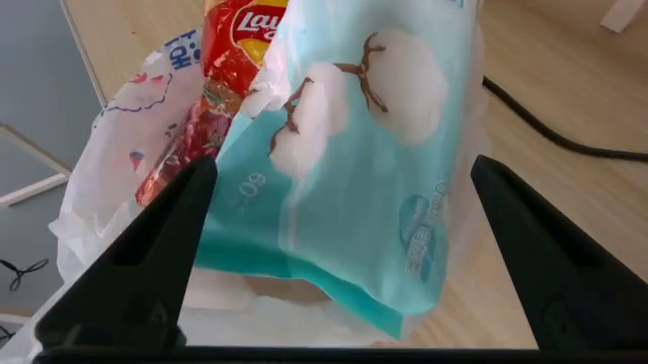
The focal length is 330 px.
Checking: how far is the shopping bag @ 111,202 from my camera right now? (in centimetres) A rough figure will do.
21 cm
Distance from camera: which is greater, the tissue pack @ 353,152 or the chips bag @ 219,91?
the chips bag
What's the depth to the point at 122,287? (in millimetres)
69 mm
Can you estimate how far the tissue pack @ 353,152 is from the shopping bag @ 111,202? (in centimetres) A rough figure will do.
18 cm
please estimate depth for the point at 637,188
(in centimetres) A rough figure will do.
23 cm
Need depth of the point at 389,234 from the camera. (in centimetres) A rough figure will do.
12 cm
